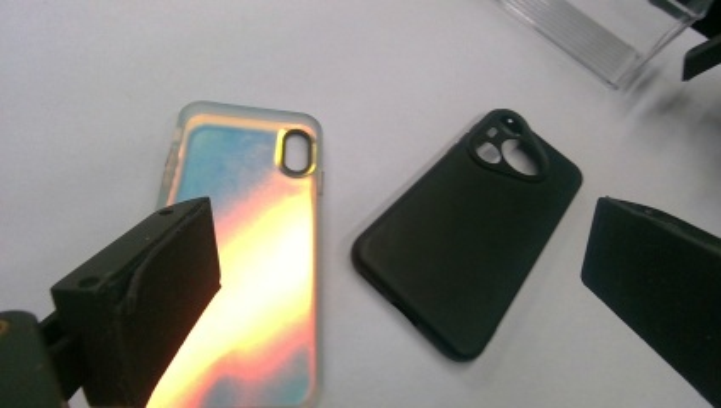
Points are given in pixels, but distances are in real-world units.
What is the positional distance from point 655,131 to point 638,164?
5.6 centimetres

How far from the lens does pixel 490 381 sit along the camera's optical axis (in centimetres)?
16.9

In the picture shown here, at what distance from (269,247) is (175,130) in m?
0.082

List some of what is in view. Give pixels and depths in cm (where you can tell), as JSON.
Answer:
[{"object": "clear tray", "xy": [596, 33]}, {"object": "iridescent phone case", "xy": [255, 255], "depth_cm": 17.0}, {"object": "black phone case", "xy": [468, 247], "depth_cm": 19.1}]

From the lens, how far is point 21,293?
14.0 centimetres

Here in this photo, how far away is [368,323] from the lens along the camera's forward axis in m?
0.168

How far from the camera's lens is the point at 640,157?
0.289 m

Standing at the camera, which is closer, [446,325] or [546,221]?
[446,325]

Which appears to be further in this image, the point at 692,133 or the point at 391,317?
the point at 692,133

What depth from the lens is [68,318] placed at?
56mm

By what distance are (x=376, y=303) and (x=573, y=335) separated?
0.358 feet

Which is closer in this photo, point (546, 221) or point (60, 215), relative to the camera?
point (60, 215)

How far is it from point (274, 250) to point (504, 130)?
170mm

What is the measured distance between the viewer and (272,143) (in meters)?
0.204

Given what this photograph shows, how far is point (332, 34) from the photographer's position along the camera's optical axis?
266 millimetres

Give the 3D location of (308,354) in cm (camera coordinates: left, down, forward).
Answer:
(2.2, 6.3, 15.5)

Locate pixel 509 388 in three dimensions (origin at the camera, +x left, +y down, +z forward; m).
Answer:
(-0.069, 0.086, 0.170)

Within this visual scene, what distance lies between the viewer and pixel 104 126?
18.3 centimetres
